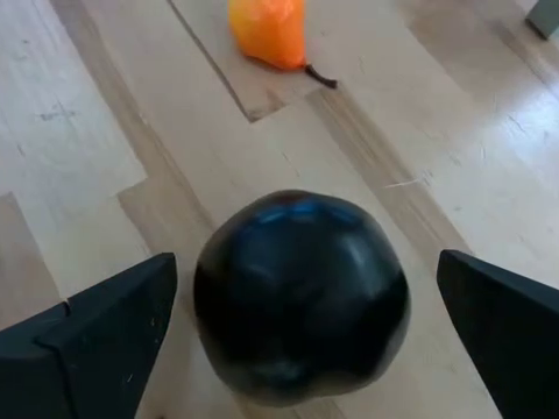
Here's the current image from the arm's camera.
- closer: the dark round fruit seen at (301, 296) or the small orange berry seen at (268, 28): dark round fruit
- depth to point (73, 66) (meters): 0.152
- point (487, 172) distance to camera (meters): 0.151
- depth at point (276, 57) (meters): 0.150
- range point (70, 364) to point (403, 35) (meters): 0.175
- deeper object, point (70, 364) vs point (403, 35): point (403, 35)
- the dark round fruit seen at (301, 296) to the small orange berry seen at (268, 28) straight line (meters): 0.104
